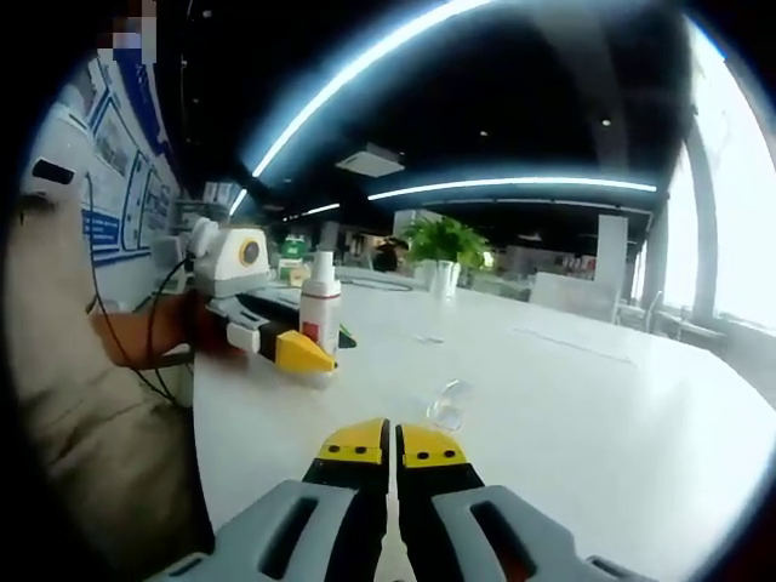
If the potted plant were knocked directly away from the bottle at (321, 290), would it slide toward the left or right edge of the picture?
Right

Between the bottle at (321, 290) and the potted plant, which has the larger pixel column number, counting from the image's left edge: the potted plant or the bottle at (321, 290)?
The potted plant

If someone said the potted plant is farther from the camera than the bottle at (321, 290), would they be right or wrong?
Right

